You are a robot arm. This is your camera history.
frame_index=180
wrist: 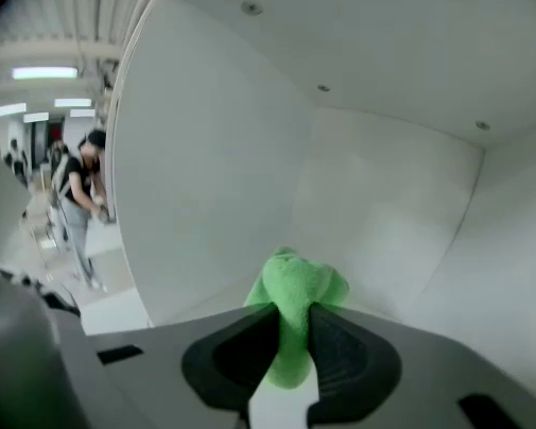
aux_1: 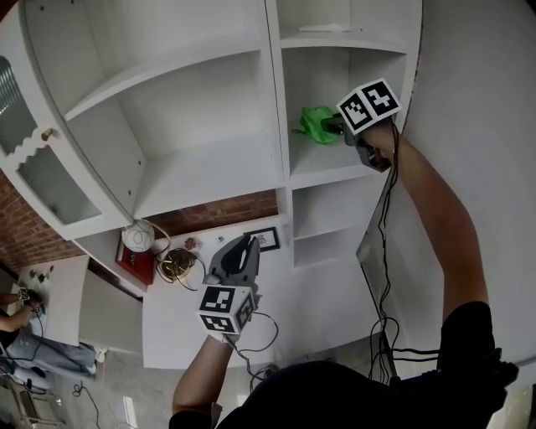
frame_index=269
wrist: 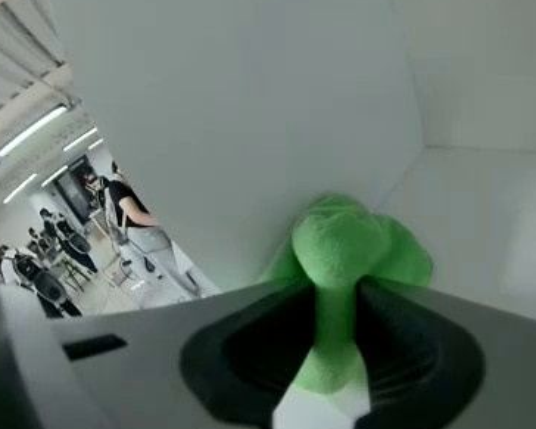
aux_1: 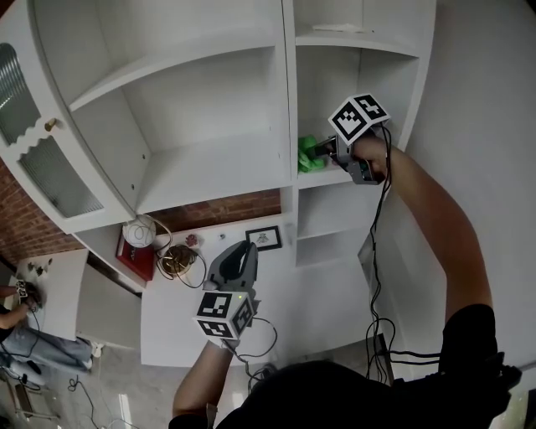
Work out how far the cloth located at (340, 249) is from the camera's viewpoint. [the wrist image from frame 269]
103 mm
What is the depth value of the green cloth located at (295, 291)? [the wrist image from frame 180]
100 mm
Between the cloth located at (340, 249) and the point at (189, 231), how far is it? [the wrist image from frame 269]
73 mm
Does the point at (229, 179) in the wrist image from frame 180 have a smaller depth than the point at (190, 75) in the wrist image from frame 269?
No
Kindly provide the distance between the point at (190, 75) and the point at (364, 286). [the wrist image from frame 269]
124 mm
